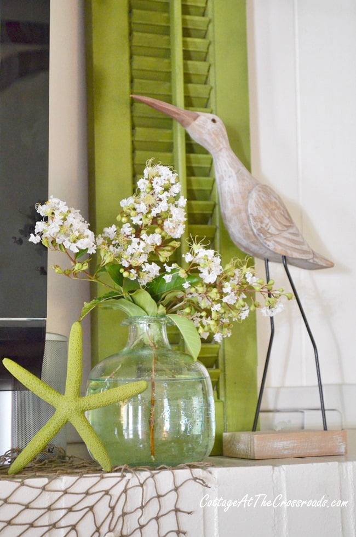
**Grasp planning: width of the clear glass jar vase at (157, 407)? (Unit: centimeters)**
15

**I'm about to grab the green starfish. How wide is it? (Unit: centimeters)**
18

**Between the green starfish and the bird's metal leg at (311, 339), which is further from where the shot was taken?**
bird's metal leg

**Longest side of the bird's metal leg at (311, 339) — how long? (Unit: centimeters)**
24

